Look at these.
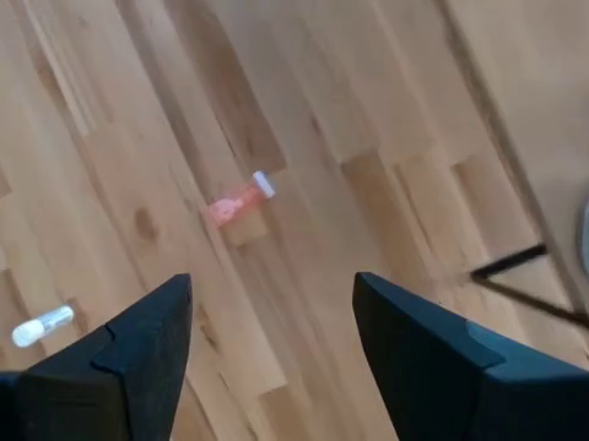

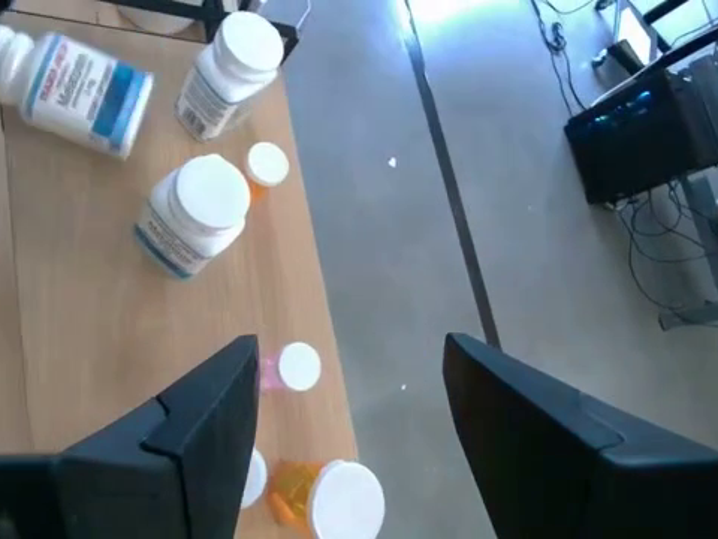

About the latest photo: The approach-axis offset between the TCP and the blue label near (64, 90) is 17 cm.
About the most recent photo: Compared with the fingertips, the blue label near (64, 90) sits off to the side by 14 cm to the left.
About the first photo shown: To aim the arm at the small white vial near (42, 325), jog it 19 cm to the left and 16 cm down.
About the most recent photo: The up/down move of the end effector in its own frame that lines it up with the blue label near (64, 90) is 6 cm up.
